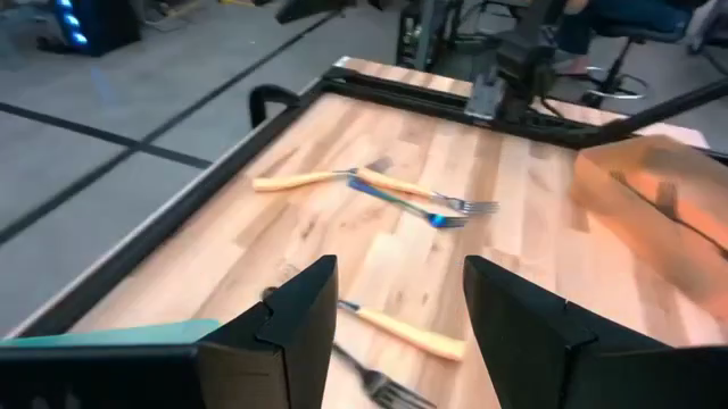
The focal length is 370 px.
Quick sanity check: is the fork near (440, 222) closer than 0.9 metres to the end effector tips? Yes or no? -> yes
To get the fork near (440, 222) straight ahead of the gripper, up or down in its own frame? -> down
